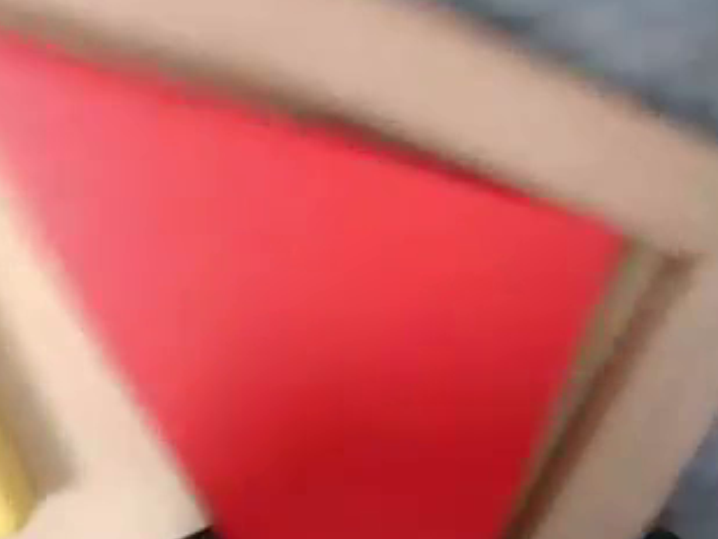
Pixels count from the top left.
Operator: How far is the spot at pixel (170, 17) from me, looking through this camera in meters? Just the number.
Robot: 0.09
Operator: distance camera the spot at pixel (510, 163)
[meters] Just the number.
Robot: 0.10
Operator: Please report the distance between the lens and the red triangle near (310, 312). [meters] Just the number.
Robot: 0.11
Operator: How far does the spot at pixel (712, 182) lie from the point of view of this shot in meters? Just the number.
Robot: 0.10
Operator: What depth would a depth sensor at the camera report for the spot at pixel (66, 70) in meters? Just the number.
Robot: 0.10
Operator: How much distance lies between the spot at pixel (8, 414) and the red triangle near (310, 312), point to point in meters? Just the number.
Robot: 0.04
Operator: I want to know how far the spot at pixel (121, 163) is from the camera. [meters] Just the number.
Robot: 0.10
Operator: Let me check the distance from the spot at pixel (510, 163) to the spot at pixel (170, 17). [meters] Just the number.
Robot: 0.03
